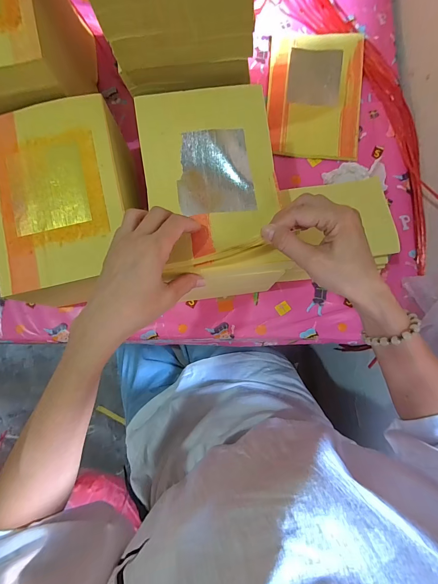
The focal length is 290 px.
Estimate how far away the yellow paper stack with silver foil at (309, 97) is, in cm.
50.0
